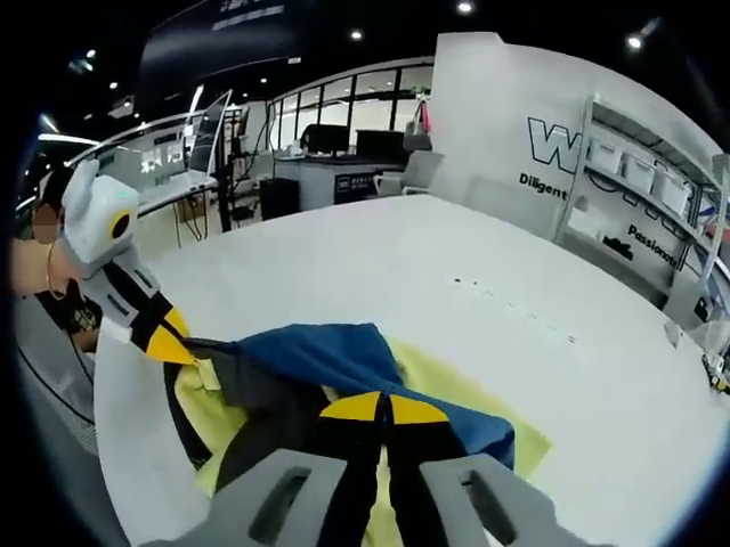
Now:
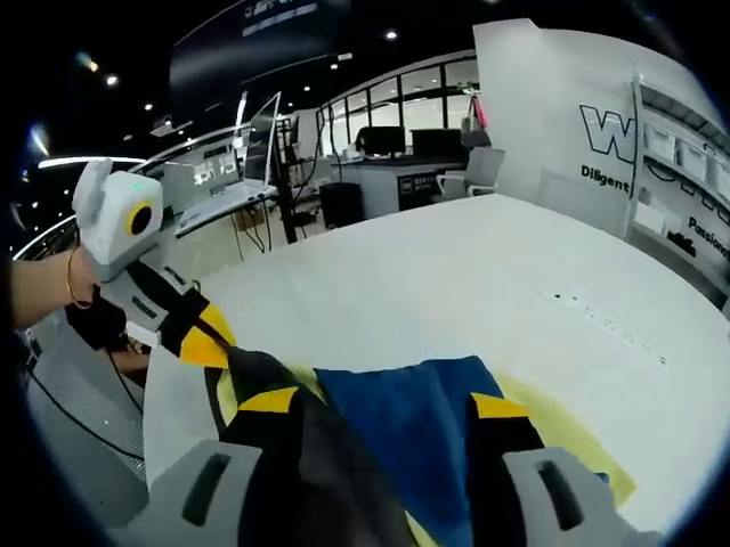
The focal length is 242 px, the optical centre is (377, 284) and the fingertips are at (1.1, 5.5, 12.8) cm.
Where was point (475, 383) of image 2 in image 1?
[370, 346]
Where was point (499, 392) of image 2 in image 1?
[389, 355]
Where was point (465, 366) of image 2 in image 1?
[362, 332]
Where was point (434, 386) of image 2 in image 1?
[335, 349]
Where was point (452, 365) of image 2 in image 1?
[351, 330]
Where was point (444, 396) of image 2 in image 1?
[344, 357]
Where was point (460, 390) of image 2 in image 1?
[358, 353]
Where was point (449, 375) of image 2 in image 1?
[349, 340]
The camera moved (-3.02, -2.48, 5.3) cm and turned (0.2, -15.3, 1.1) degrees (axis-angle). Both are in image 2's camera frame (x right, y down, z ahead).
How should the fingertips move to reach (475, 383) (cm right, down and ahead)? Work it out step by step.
Match in image 1: (370, 346)
Lens distortion: too large to triangulate
Depth by eye: about 17.2 cm
Right of the camera: about 7.9 cm
Down from the camera: about 8.0 cm
From the fingertips = (right, down, depth) - fingertips = (7.9, 8.0, 17.2) - (1.1, 5.5, 12.8) = (6.8, 2.5, 4.4) cm
Between the fingers? no
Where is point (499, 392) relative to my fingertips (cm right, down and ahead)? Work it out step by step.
Match in image 1: (389, 355)
Lens distortion: too large to triangulate
Depth by eye: about 16.1 cm
Right of the camera: about 9.7 cm
Down from the camera: about 8.6 cm
From the fingertips = (right, down, depth) - fingertips = (9.7, 8.6, 16.1) - (1.1, 5.5, 12.8) = (8.6, 3.1, 3.3) cm
Between the fingers? no
